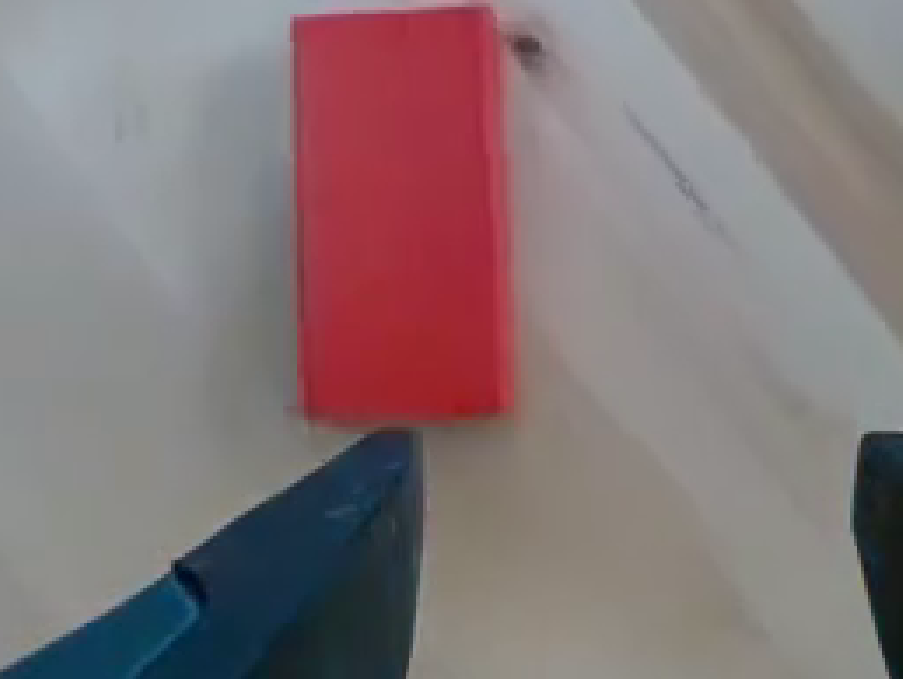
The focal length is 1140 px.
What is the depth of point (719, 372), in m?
0.18
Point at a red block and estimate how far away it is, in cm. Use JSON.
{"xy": [397, 71], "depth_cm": 16.7}
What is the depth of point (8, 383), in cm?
18.3
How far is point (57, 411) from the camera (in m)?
0.18
